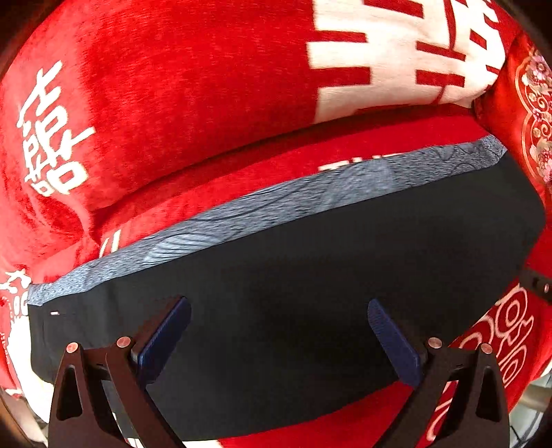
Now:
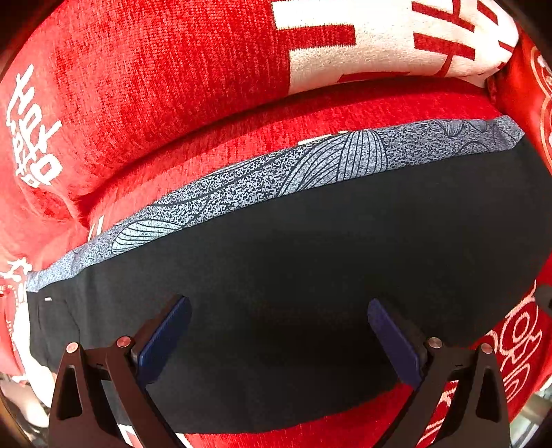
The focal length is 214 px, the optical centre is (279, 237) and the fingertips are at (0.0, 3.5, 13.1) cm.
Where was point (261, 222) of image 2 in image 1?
[298, 236]
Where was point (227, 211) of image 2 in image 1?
[269, 226]
